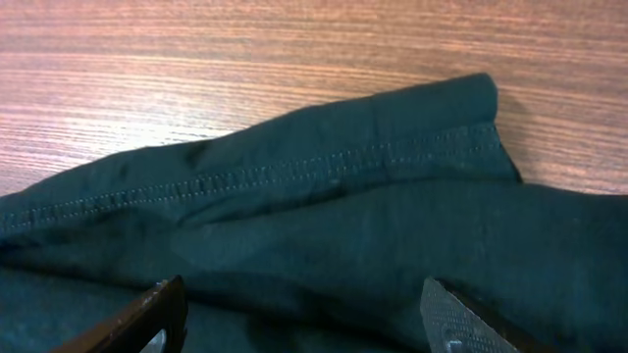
Question: How far are the fingers' ends from the stitched hem at pixel [293, 168]? No need to be exact.
Answer: 7 cm

